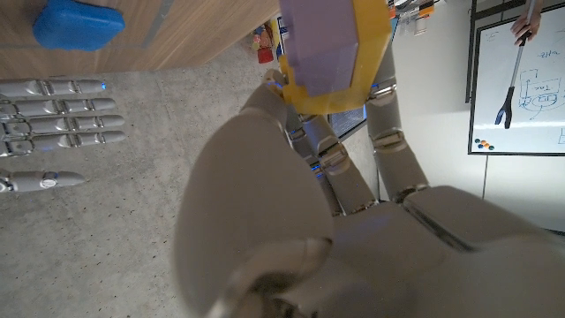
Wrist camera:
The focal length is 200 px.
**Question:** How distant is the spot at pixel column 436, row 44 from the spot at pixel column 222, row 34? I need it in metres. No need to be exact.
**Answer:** 1.85 m or so.

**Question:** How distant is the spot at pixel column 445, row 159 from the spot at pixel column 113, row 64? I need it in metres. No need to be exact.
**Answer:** 2.38 m or so.

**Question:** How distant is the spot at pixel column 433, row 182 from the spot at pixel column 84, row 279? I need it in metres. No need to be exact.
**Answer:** 2.53 m or so.

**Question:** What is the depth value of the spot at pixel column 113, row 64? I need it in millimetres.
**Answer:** Estimated at 550 mm.

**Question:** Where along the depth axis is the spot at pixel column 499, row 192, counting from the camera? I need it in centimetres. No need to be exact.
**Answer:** Approximately 166 cm.

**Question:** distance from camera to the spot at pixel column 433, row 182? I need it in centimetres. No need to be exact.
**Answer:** It's about 197 cm away.

